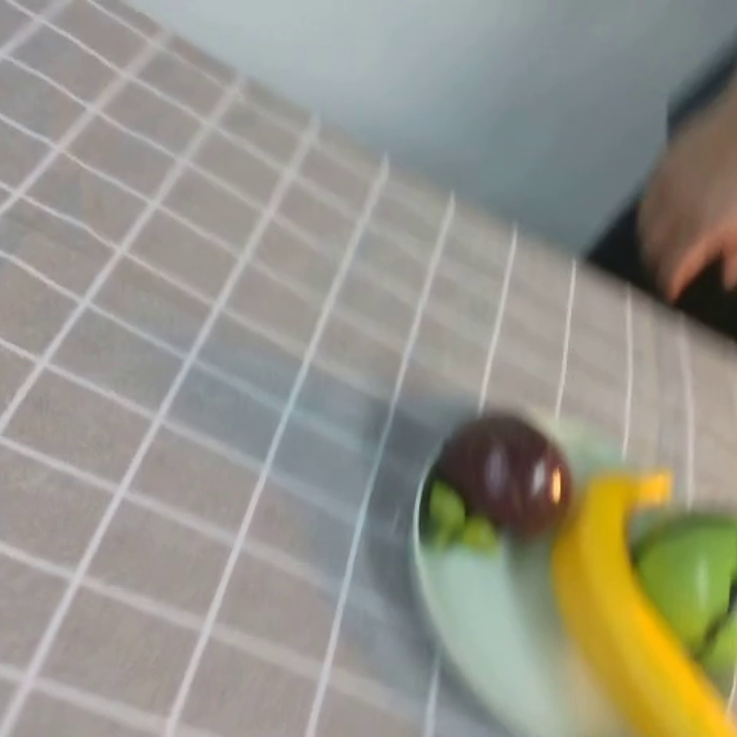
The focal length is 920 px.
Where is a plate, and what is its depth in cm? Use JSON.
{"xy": [487, 605], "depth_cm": 44.1}
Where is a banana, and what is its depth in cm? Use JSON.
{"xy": [660, 691], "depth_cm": 40.1}
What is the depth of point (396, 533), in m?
0.44
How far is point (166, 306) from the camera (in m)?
0.46
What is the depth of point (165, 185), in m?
0.51
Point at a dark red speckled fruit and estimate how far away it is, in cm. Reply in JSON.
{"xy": [512, 476], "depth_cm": 44.8}
